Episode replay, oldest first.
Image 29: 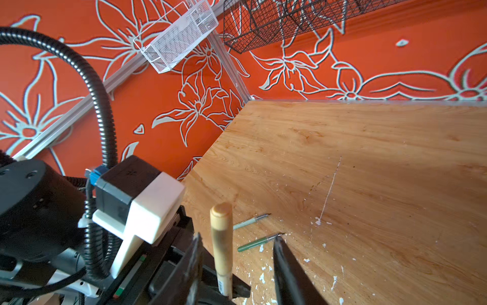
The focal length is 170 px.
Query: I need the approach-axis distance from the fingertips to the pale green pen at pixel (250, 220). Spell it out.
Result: Twenty-six centimetres
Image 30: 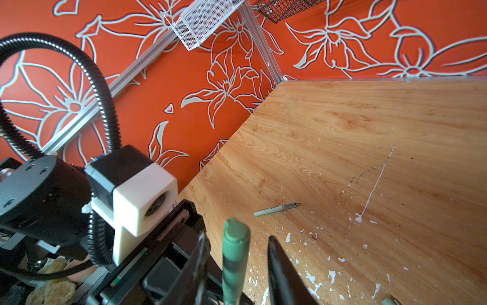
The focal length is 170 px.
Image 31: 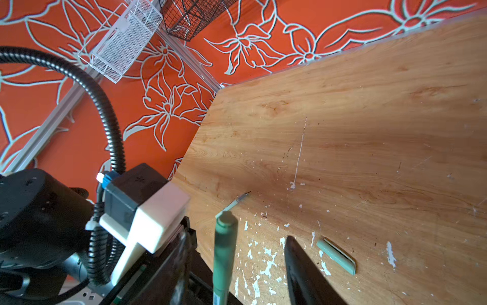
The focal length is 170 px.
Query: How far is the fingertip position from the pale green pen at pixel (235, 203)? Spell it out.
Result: Thirty-six centimetres
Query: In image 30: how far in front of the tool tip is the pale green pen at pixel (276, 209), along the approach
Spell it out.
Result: Twenty-five centimetres
